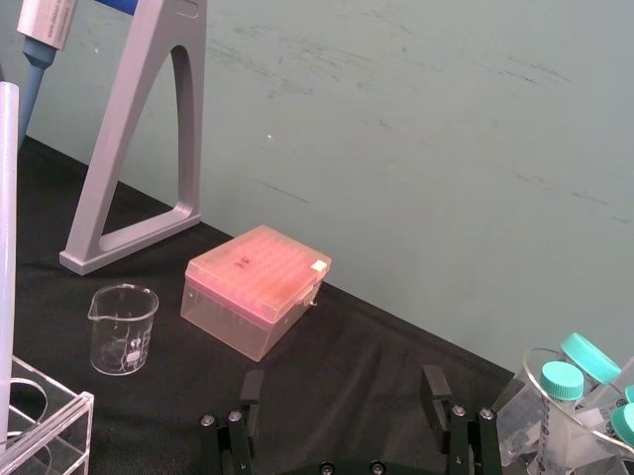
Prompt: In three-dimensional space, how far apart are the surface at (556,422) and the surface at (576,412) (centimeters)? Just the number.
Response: 3.0

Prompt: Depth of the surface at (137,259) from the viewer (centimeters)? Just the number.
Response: 36.7

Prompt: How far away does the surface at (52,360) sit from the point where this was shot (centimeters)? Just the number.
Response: 24.8

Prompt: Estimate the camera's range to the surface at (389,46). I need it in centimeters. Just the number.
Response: 59.1

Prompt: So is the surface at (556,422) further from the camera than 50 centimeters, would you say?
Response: No.

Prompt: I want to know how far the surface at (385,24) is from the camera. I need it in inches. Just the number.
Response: 23.0

